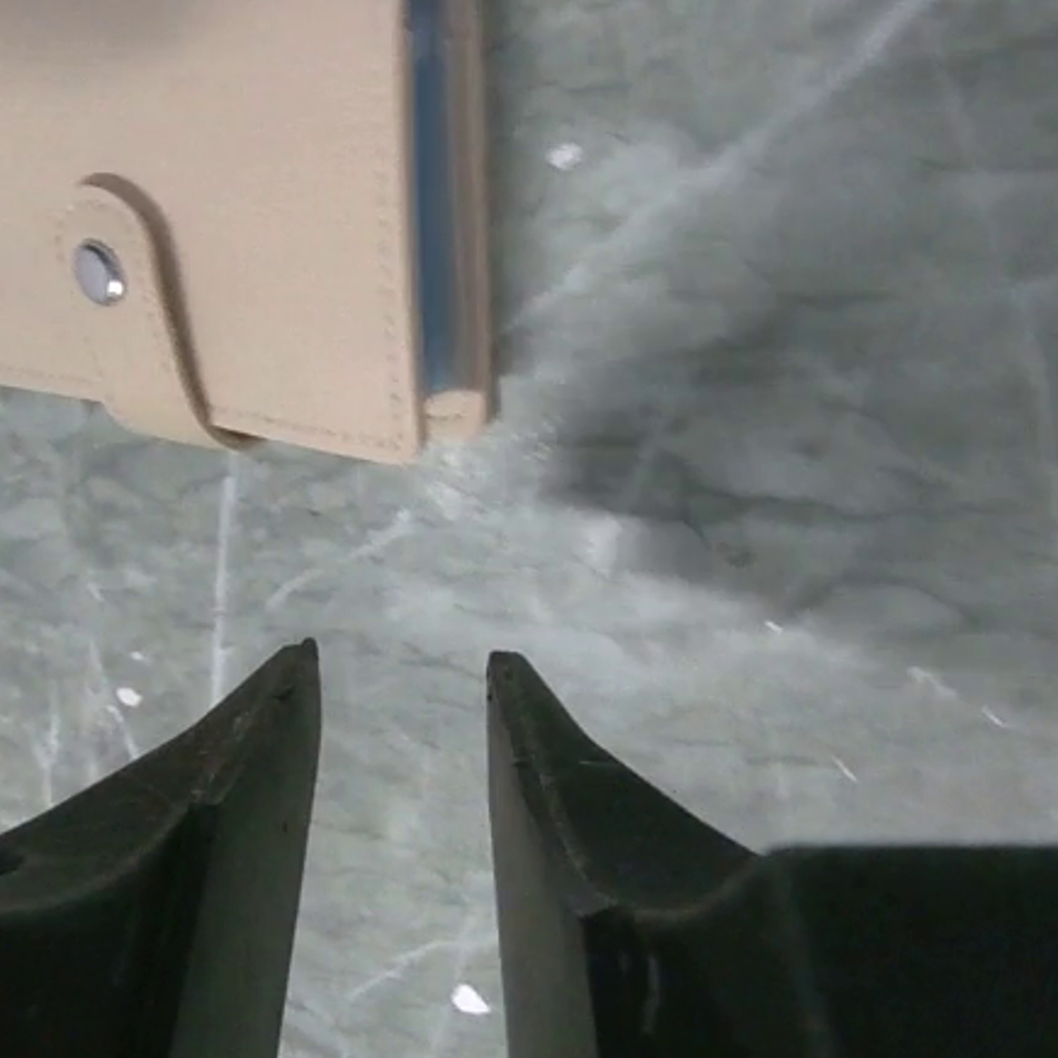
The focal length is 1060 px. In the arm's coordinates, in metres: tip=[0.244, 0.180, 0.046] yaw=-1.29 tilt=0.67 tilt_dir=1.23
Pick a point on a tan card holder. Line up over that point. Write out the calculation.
Tan card holder: at (159, 125)
Going straight down, the gripper lands at: (520, 563)
Offset right in the picture ≈ -0.051 m
Offset up in the picture ≈ 0.067 m
Picture right, in the arm's axes = (cos(yaw), sin(yaw)) = (cos(-1.29), sin(-1.29)) = (0.277, -0.961)
Picture up, in the arm's axes = (-sin(yaw), cos(yaw)) = (0.961, 0.277)
Move = offset right × picture right + offset up × picture up = -0.051 × (0.277, -0.961) + 0.067 × (0.961, 0.277) = (0.050, 0.068) m
Goal = tip + move = (0.244, 0.180) + (0.050, 0.068) = (0.294, 0.248) m
Length of the move = √(0.050² + 0.068²) = 0.084 m
Lined up before moving (within 0.02 m)? 0.084 ≥ 0.02, so no
